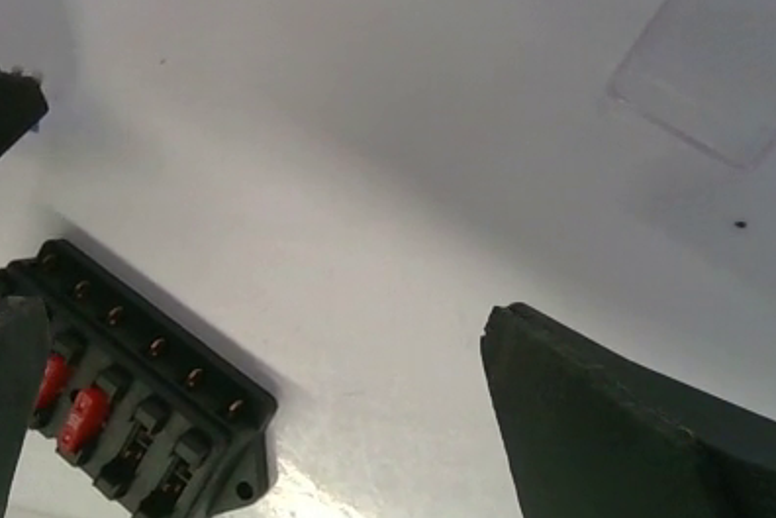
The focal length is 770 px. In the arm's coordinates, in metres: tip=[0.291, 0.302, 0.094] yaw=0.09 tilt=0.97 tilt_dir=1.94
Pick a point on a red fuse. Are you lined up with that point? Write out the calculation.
Red fuse: pixel (89, 411)
Spot straight below the gripper: (364, 297)
Offset right in the image ≈ -0.068 m
Offset up in the image ≈ -0.031 m
Image right, in the arm's axes = (cos(yaw), sin(yaw)) = (cos(0.09), sin(0.09)) = (0.996, 0.090)
Image up, in the arm's axes = (-sin(yaw), cos(yaw)) = (-0.090, 0.996)
Move = offset right * image right + offset up * image up = -0.068 * (0.996, 0.090) + (-0.031) * (-0.090, 0.996) = (-0.065, -0.037) m
Goal = tip + move = (0.291, 0.302) + (-0.065, -0.037) = (0.226, 0.265) m
Length of the move = sqrt((-0.065)^2 + (-0.037)^2) = 0.075 m
Lined up (within 0.02 m)? 0.075 >= 0.02, so no
